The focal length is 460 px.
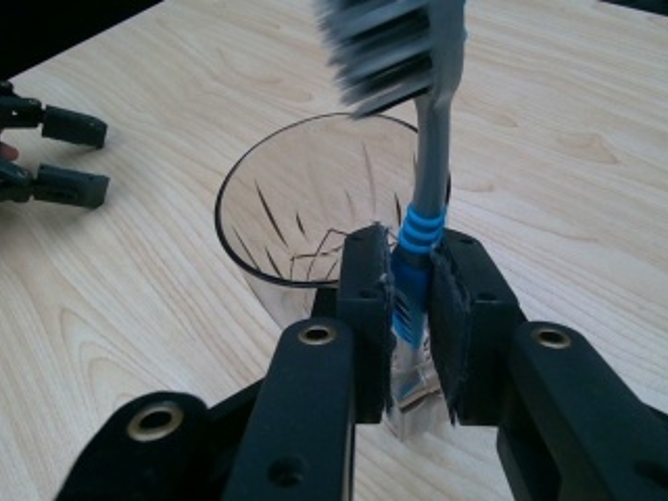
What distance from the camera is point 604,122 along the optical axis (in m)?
0.281

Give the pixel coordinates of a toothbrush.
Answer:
[431,157]

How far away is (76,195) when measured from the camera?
0.303m

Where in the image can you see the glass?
[316,209]

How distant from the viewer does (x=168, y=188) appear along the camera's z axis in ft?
1.054

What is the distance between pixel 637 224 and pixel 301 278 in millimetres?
181

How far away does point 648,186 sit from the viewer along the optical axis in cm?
24.4

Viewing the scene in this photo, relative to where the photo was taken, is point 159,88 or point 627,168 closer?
point 627,168

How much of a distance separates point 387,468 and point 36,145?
373 mm

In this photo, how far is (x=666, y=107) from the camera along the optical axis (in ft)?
0.912

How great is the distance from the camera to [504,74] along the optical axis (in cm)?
33.0

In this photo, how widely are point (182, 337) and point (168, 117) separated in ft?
0.679

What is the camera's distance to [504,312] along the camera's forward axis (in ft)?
0.238

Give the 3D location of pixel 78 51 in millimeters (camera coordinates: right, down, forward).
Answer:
(-258, -203, 480)

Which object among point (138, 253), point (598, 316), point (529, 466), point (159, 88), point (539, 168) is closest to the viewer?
point (529, 466)

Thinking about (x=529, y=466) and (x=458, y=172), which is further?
(x=458, y=172)

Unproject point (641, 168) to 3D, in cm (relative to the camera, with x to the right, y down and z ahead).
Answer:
(18.2, -4.9, 25.3)

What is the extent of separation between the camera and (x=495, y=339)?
0.242 feet

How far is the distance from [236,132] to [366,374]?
300mm
